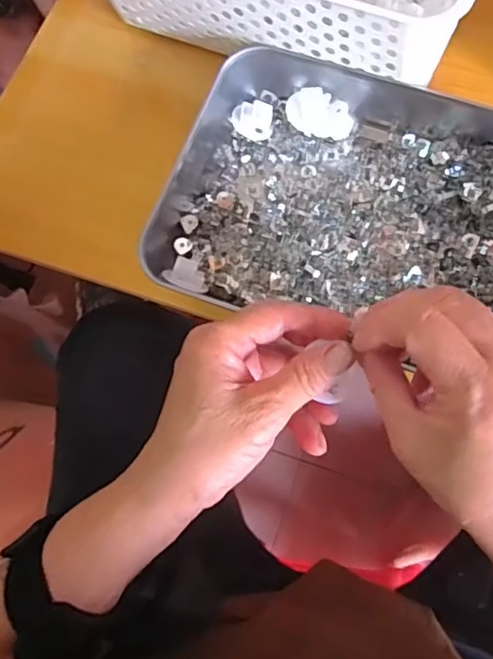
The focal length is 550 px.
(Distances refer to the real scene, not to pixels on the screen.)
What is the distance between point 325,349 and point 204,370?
0.058 meters

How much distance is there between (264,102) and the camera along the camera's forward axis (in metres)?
0.418

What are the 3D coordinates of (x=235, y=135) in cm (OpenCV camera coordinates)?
(-0.6, -15.5, 43.1)

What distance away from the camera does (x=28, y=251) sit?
0.532m

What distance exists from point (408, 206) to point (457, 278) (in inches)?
2.65

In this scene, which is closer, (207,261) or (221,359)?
(221,359)

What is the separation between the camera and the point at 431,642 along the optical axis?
36.8cm

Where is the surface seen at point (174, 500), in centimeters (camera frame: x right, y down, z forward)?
(-2.9, 7.4, 25.6)

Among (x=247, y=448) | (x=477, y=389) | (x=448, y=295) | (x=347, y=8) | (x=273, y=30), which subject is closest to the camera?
(x=477, y=389)

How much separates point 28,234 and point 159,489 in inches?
13.80

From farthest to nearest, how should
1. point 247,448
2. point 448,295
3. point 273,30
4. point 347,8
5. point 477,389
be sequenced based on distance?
point 273,30 > point 347,8 > point 247,448 > point 448,295 > point 477,389

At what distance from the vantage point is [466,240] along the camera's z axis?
378 millimetres

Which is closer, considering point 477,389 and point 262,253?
point 477,389

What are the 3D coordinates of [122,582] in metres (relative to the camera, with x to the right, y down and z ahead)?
(-0.053, 0.114, 0.274)

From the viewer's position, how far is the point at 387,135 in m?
0.413

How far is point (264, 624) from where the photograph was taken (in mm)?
335

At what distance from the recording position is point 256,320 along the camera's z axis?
272 mm

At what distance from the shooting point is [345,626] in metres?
0.356

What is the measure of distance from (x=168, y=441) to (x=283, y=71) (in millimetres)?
304

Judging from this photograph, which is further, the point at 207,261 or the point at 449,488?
the point at 207,261

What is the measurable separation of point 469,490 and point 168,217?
11.27 inches

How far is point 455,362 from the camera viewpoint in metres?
0.205

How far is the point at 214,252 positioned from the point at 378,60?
0.180 metres
